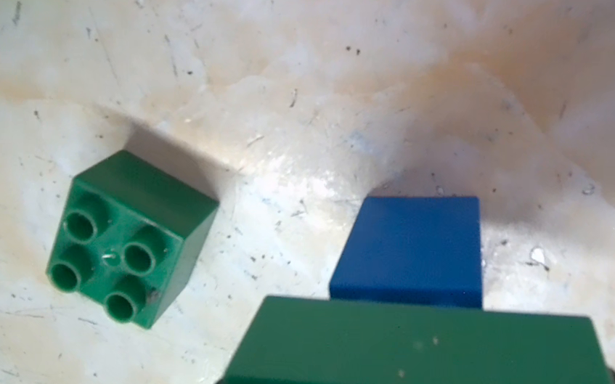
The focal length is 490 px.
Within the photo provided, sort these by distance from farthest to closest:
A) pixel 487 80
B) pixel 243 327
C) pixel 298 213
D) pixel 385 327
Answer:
pixel 243 327 → pixel 298 213 → pixel 487 80 → pixel 385 327

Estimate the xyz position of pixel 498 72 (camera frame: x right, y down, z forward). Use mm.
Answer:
(47, -27, 112)

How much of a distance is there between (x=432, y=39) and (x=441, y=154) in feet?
0.094

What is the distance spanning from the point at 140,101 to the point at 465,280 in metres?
0.100

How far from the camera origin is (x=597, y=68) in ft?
0.342

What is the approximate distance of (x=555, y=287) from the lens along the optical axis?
0.130 m

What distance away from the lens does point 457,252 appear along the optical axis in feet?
0.351

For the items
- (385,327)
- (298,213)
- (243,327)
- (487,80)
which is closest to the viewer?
(385,327)

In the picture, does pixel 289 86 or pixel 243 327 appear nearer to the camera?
pixel 289 86

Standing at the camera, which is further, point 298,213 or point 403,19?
point 298,213

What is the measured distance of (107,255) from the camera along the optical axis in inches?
5.68

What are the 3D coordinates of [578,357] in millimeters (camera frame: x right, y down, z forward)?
(45, 26, 78)

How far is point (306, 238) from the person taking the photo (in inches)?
5.84

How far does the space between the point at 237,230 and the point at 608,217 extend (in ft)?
0.343

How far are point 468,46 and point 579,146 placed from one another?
0.037m

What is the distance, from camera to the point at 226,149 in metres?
0.145

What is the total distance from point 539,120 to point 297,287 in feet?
0.279

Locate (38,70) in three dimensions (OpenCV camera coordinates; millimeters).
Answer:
(-73, -33, 154)

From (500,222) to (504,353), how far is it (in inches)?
2.11

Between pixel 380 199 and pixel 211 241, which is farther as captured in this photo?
pixel 211 241

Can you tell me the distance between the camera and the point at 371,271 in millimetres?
107

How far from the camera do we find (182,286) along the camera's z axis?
161 millimetres

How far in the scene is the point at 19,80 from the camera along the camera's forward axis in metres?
0.157
